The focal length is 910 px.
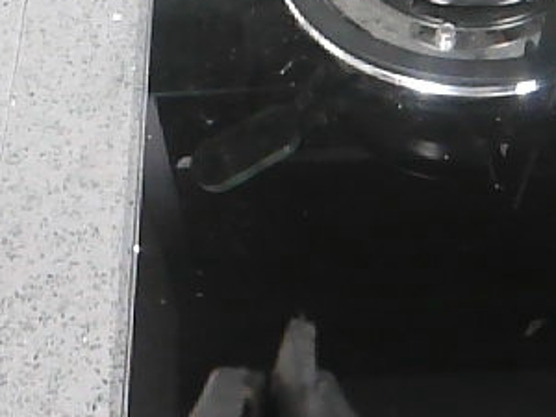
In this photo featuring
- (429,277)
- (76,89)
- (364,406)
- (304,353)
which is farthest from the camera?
(76,89)

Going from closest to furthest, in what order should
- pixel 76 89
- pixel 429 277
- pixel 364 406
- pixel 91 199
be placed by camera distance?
1. pixel 364 406
2. pixel 429 277
3. pixel 91 199
4. pixel 76 89

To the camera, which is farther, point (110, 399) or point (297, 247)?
point (297, 247)

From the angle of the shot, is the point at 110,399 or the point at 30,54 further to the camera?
the point at 30,54

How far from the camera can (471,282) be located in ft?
1.11

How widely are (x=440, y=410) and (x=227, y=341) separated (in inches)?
3.13

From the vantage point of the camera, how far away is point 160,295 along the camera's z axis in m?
0.34

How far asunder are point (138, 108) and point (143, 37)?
4.2 cm

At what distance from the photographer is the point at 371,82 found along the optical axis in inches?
15.38

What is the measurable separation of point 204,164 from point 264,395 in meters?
0.26

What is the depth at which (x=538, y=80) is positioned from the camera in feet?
1.24

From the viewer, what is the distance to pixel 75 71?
40.9cm

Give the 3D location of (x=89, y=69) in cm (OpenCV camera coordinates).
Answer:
(-8.4, -6.2, 40.9)

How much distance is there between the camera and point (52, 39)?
42.1cm

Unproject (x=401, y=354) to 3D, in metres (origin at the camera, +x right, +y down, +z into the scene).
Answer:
(0.044, 0.052, 0.323)

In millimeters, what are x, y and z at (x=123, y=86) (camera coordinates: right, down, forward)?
(-68, -54, 403)

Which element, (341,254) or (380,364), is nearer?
(380,364)

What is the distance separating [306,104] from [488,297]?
4.53 inches

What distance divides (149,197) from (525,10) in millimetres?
175

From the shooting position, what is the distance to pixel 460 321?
0.33m

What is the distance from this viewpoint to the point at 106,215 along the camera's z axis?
1.197ft

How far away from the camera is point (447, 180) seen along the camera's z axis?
363 mm

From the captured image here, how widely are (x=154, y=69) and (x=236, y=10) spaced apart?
4.9 cm
